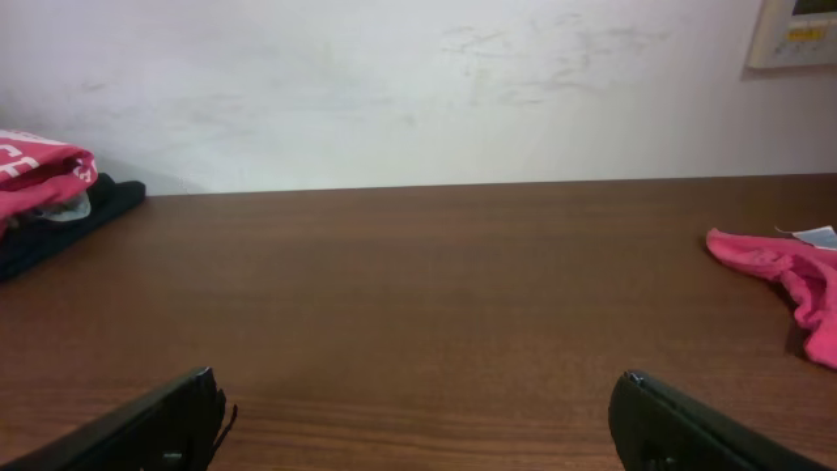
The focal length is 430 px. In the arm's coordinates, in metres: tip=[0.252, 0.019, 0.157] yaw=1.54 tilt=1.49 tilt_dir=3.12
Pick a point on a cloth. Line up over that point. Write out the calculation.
Cloth: at (782, 261)
Where the gripper would land: below the picture
Offset right in the picture ≈ 0.304 m
Offset up in the picture ≈ 0.243 m
Picture right, in the arm's axes = (cos(yaw), sin(yaw)) = (cos(1.54), sin(1.54)) = (0.031, 1.000)
Picture up, in the arm's axes = (-sin(yaw), cos(yaw)) = (-1.000, 0.031)
Move = offset right * picture right + offset up * picture up = 0.304 * (0.031, 1.000) + 0.243 * (-1.000, 0.031) = (-0.234, 0.312) m
New position = tip + move = (0.252, 0.019) + (-0.234, 0.312) = (0.018, 0.331) m
Length of the move = sqrt((-0.234)^2 + 0.312^2) = 0.390 m
Lined up already (within 0.02 m)? 0.390 >= 0.02, so no
